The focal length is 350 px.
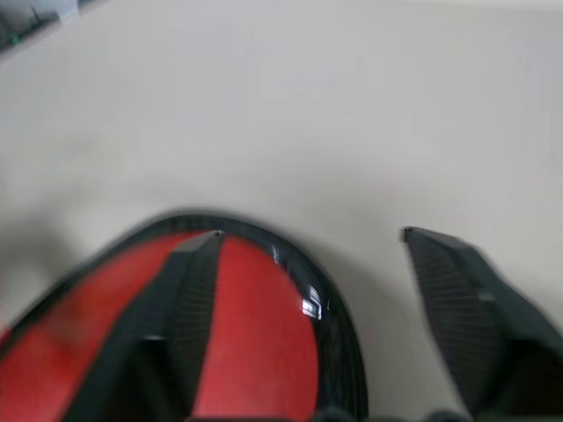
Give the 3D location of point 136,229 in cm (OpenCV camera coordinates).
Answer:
(-9.3, 1.2, 22.8)

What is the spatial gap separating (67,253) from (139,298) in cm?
19.9

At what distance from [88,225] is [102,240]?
0.02m

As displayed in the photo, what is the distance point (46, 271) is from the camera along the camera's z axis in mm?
228

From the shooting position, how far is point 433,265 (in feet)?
0.28

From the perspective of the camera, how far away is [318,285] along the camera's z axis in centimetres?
15.3

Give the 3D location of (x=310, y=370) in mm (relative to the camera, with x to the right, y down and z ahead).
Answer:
(13, 62, 134)

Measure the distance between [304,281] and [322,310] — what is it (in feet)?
0.05

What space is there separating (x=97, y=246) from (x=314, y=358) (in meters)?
0.17

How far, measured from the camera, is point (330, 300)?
0.485 ft

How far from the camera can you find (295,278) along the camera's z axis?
6.25 inches

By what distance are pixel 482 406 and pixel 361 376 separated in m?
0.07

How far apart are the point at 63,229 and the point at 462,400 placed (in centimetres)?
25.9

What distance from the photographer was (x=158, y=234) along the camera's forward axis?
20.3 cm

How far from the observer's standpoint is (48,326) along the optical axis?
0.20 m

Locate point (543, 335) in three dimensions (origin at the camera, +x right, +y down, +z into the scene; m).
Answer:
(0.049, 0.023, 0.062)

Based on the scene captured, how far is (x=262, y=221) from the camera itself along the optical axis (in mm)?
203

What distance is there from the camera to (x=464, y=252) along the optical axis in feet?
0.26
